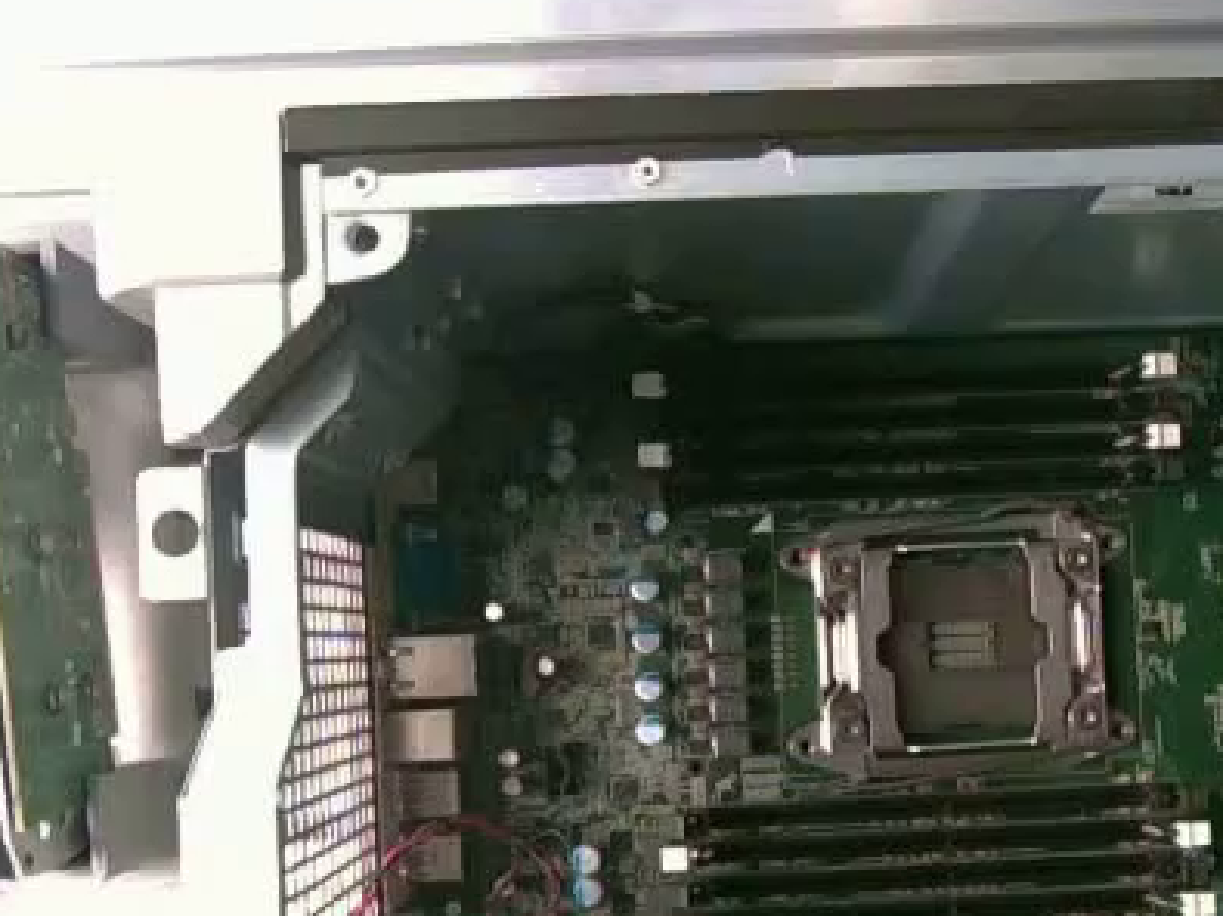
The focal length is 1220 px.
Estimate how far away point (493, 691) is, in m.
0.359
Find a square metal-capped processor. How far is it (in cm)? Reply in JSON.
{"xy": [961, 626], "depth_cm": 36.1}
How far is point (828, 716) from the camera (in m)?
0.358
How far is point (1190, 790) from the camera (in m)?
0.356
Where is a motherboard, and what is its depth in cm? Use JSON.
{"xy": [893, 660], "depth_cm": 36.0}
